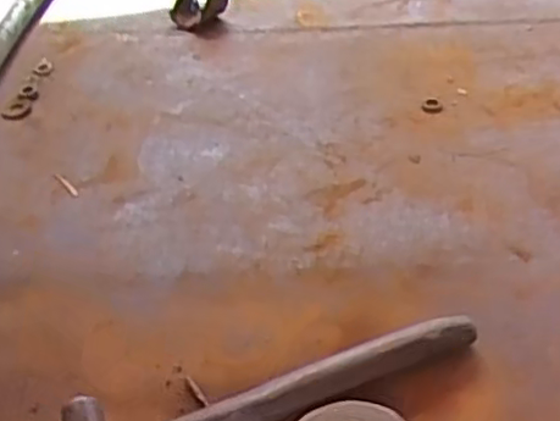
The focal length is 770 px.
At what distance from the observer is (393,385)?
51.4cm

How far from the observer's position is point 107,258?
0.631 meters

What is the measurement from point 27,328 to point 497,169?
0.431 metres

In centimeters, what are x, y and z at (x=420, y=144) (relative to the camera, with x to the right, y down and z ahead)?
(13.4, -6.3, 73.9)

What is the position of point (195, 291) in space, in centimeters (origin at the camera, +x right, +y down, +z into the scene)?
(-6.6, 6.4, 60.5)

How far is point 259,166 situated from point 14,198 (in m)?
0.221

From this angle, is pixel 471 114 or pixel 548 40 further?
pixel 548 40

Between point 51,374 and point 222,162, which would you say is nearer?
point 51,374

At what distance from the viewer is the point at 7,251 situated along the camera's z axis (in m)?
0.635

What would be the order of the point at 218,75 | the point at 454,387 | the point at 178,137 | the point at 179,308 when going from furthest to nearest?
1. the point at 218,75
2. the point at 178,137
3. the point at 179,308
4. the point at 454,387

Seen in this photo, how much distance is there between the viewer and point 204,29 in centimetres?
91.2

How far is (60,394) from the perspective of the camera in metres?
0.533

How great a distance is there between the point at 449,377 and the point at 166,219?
27.9cm

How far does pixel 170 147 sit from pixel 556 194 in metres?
0.356

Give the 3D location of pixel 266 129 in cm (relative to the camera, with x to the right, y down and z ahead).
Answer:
(-1.3, -7.9, 76.4)

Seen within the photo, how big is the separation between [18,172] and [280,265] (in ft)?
0.915

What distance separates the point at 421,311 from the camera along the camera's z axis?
1.832 ft

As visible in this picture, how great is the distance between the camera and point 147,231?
2.147ft

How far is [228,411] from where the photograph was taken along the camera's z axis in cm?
49.1

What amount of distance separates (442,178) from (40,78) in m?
0.446

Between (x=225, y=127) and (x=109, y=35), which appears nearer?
(x=225, y=127)

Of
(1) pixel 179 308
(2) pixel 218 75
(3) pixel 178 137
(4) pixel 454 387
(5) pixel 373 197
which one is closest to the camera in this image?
(4) pixel 454 387

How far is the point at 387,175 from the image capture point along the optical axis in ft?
2.293
